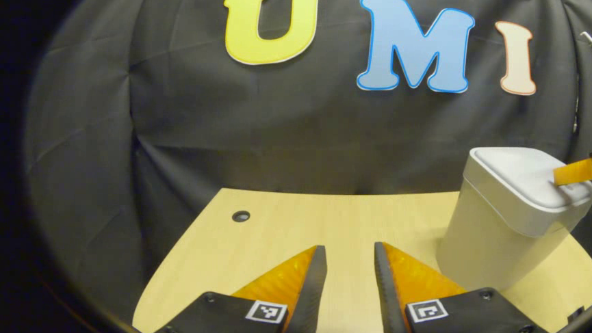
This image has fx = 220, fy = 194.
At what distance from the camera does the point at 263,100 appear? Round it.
Roughly 60 centimetres.
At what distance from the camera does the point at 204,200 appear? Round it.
Roughly 84 centimetres.
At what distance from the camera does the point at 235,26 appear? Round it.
Roughly 51 centimetres.
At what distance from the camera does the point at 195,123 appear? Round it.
Roughly 67 centimetres.
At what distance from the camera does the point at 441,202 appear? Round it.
Roughly 61 centimetres.
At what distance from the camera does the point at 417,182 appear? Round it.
Roughly 64 centimetres.
